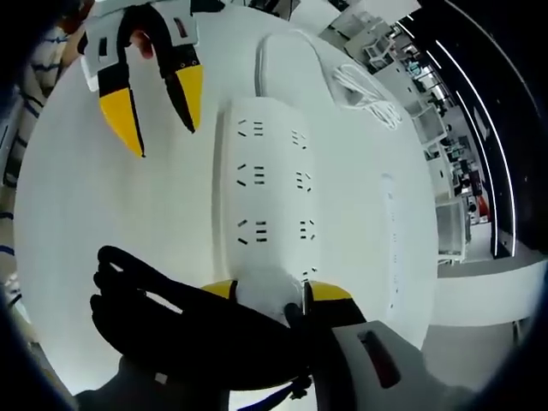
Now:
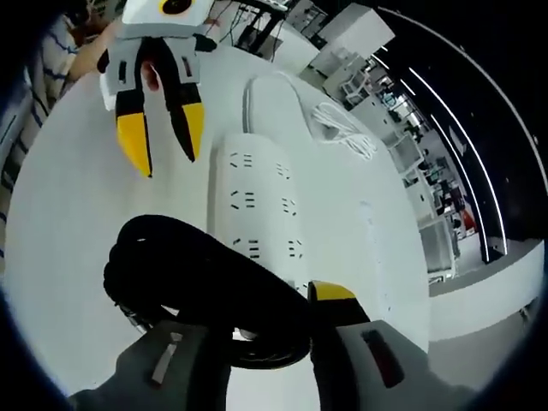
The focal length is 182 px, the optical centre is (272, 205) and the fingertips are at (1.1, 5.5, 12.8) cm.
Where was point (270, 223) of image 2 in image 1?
[280, 202]
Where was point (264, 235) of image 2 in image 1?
[273, 216]
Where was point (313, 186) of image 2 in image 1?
[333, 156]
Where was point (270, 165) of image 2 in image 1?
[284, 133]
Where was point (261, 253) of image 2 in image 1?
[269, 236]
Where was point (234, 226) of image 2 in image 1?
[239, 205]
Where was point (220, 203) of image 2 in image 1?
[225, 179]
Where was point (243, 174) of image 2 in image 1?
[253, 144]
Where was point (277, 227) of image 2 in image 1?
[289, 206]
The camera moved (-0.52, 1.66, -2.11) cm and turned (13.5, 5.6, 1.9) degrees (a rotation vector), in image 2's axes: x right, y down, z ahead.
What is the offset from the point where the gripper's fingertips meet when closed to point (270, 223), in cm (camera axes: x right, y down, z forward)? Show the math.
In image 1: (280, 202)
Lens distortion: small
Corrected for the turn = (280, 202) rotated by (-13.5, -5.6, -1.9) degrees = (263, 246)
Shift in y = 246 - 223 = 23 px
Pixels from centre = 246 - 205 = 41 px
Depth = (focal length * move down - pixels from centre * move ahead) / shift = (182 * 1.66 - 41 * (-2.11)) / 23 = (302.12 - (-86.51)) / 23 = 388.63 / 23 = 16.9 cm
Right of the camera = (x - centre x) * depth / focal length = (270 - 272) * 16.9 / 182 = -0.2 cm
Down from the camera = (y - centre y) * depth / focal length = (223 - 205) * 16.9 / 182 = 1.7 cm
From the fingertips = (right, down, depth) - fingertips = (-0.2, 1.7, 16.9) - (1.1, 5.5, 12.8) = (-1.3, -3.8, 4.1) cm
If I closed now, would that point be between the fingertips? no
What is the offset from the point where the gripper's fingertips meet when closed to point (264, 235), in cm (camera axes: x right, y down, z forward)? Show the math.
In image 1: (273, 216)
Lens distortion: small
Corrected for the turn = (273, 216) rotated by (-13.5, -5.6, -1.9) degrees = (256, 261)
Shift in y = 261 - 235 = 26 px
Pixels from centre = 261 - 205 = 56 px
Depth = (focal length * move down - pixels from centre * move ahead) / shift = (182 * 1.66 - 56 * (-2.11)) / 26 = (302.12 - (-118.16)) / 26 = 420.28 / 26 = 16.2 cm
Right of the camera = (x - centre x) * depth / focal length = (264 - 272) * 16.2 / 182 = -0.7 cm
Down from the camera = (y - centre y) * depth / focal length = (235 - 205) * 16.2 / 182 = 2.7 cm
From the fingertips = (right, down, depth) - fingertips = (-0.7, 2.7, 16.2) - (1.1, 5.5, 12.8) = (-1.8, -2.8, 3.4) cm
If I closed now, would that point be between the fingertips? no
